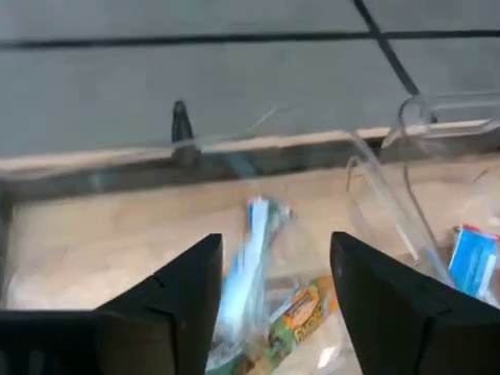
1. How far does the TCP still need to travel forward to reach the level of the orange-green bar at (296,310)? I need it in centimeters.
8.0 centimeters
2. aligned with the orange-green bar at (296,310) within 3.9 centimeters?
no
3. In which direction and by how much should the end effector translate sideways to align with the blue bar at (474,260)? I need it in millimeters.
right: 170 millimeters
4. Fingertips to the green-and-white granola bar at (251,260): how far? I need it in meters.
0.126 meters
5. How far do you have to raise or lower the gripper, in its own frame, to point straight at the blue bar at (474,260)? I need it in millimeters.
down: 89 millimeters
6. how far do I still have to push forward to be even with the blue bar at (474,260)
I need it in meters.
0.137 meters
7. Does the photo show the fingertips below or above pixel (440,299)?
above
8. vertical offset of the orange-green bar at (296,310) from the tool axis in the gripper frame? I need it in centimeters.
down: 9.0 centimeters
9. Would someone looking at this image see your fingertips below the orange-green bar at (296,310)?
no
